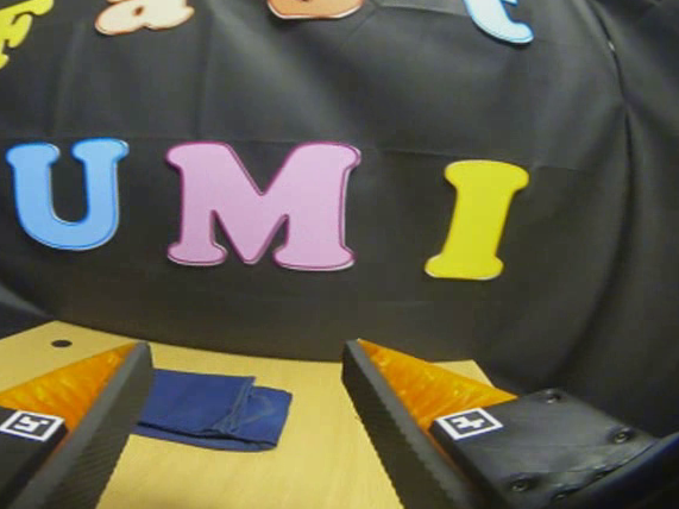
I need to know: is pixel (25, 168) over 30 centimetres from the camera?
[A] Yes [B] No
A
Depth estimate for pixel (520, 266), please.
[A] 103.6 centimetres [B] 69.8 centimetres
B
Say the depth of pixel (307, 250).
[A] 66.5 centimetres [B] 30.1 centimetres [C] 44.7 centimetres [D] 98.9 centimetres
A
